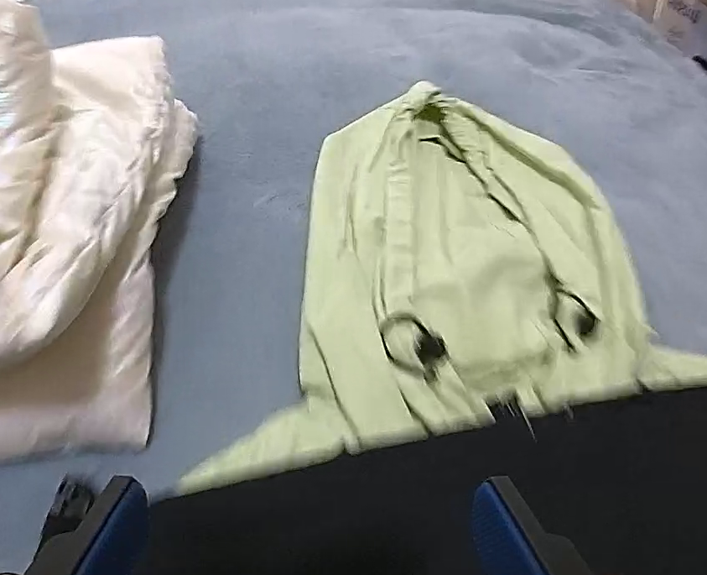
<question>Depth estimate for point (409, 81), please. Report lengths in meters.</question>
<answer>0.467 meters</answer>
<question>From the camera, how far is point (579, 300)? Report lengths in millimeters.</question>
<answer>300 millimeters</answer>
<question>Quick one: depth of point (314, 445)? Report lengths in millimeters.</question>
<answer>238 millimeters</answer>
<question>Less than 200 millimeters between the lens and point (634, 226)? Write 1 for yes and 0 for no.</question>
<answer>0</answer>
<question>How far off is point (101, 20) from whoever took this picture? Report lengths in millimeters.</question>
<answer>570 millimeters</answer>
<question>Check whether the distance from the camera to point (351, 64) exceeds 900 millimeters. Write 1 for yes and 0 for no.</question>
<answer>0</answer>
